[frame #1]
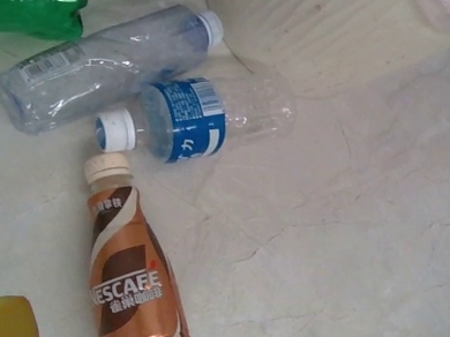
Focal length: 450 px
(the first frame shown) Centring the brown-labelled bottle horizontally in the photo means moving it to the right.
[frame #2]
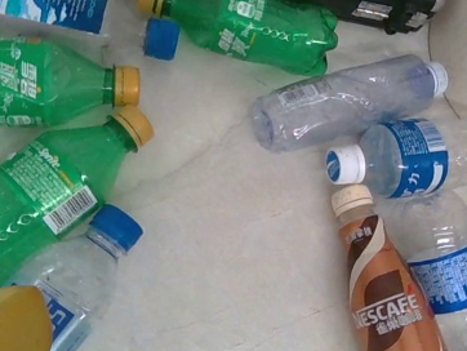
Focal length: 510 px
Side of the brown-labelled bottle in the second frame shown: right.
